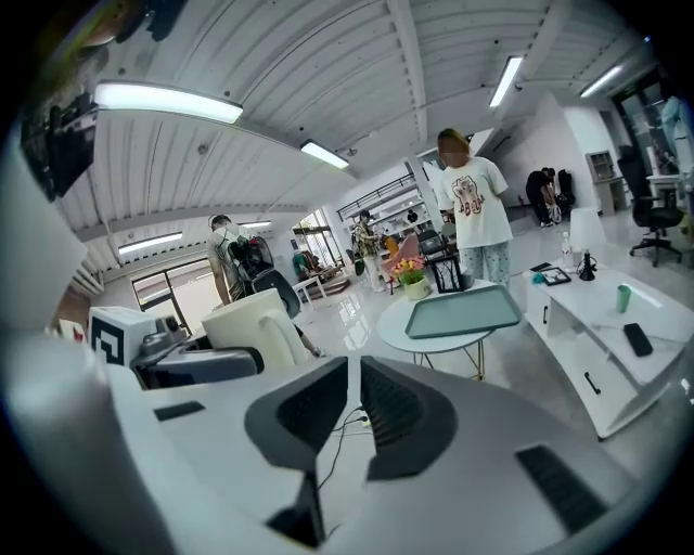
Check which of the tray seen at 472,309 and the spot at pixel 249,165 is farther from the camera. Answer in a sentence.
The spot at pixel 249,165 sits farther back.
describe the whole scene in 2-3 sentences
This is a wide fisheye shot of a bright room with a white ribbed ceiling and long strip lights. Someone in a white printed t-shirt stands behind a round white table holding a grey-green tray and a pot of flowers, with a white cabinet to the right. More people and furniture are further back, and dark gripper fingers stick into the bottom of the frame.
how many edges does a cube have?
A cube has 12 edges.
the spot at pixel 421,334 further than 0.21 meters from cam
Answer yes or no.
yes
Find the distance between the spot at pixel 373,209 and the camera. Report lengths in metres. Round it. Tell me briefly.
Roughly 3.8 meters.
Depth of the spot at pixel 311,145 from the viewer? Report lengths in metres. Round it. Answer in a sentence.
I'd say 1.8 meters.
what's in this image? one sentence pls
A fisheye view from a gripper shows a bright indoor workspace with several people, a round table and a white cabinet.
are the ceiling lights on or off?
The ceiling lights are on.
